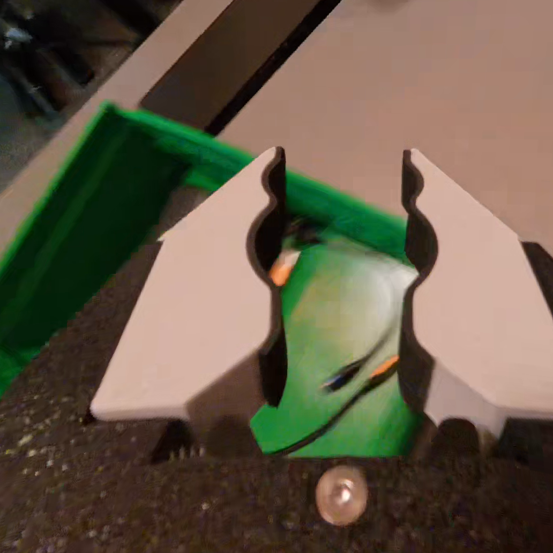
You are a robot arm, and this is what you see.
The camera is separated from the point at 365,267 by 32.7 centimeters.
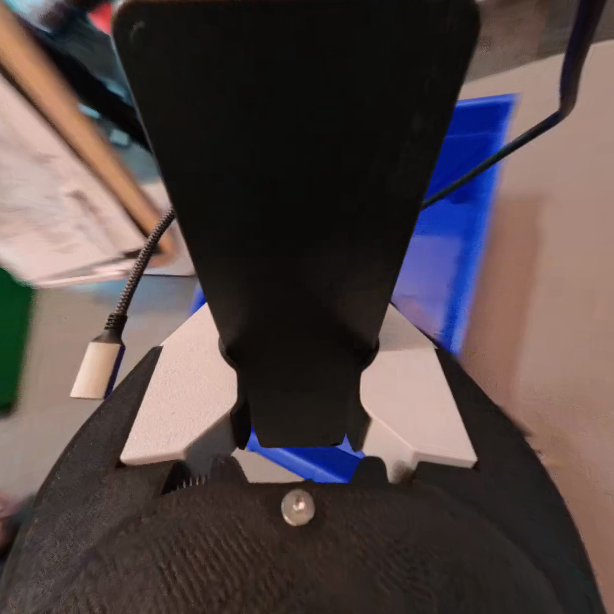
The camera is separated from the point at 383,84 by 4.1 centimeters.
